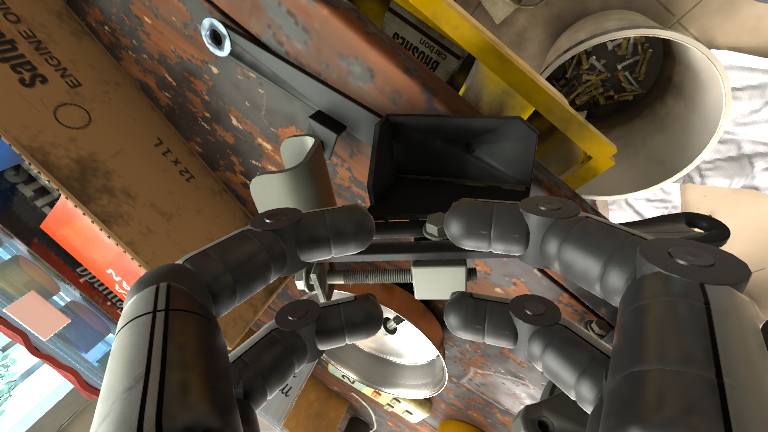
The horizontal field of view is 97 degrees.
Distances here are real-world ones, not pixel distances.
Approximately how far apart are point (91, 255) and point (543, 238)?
35.6cm

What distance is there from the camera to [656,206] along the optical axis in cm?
89.5

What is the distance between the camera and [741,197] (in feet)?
2.680

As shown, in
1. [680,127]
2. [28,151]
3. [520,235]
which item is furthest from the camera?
[680,127]

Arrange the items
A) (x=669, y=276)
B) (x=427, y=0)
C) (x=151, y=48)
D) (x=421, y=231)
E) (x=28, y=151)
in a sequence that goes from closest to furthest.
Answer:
1. (x=669, y=276)
2. (x=421, y=231)
3. (x=28, y=151)
4. (x=151, y=48)
5. (x=427, y=0)

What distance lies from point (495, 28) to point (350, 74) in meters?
0.757

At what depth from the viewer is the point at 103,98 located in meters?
0.264

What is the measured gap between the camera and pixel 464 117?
0.190m

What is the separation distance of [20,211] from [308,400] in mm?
392

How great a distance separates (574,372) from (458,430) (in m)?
0.369

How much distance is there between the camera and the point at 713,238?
0.155 metres

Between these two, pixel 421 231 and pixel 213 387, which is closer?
pixel 213 387

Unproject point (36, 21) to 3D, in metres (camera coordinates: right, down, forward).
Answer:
(-0.247, -0.139, 0.246)

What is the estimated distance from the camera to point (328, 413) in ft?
1.638

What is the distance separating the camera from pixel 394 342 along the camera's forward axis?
344 mm

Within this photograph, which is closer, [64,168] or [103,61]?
[64,168]

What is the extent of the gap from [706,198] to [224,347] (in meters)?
1.137

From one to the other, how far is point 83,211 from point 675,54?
896 millimetres

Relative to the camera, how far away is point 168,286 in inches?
2.85

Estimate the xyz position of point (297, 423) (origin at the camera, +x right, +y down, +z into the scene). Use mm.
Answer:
(-118, 284, 472)

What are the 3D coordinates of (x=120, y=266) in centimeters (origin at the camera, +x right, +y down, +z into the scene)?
(-21.5, 4.1, 28.2)

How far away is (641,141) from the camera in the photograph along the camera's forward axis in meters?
0.673

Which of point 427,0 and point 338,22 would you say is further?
point 427,0
